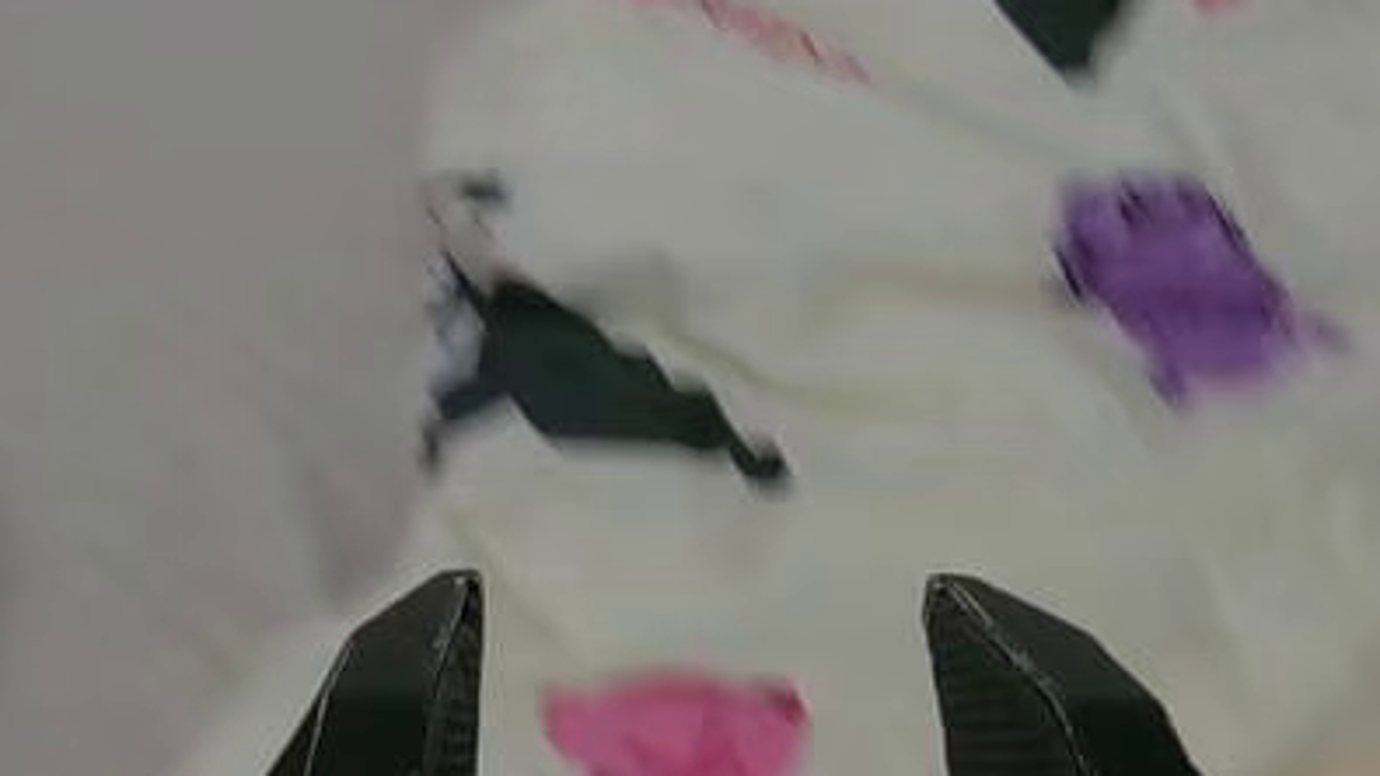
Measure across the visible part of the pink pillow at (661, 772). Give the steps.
Real span ≈ 5.4 cm
Endpoints: (581, 772), (791, 772)
Apparent span = 791 − 581 = 210 px
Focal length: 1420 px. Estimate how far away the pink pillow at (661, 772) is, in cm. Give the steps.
Depth = focal length × real span ÷ apparent span = 1420 × 5.4 ÷ 210 = 36.5 cm
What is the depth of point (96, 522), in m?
0.517
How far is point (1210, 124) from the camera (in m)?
0.565
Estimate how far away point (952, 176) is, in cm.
54.4
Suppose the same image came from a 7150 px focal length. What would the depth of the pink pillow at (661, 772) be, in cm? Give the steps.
Depth = focal length × real span ÷ apparent span = 7150 × 5.4 ÷ 210 = 183.9 cm
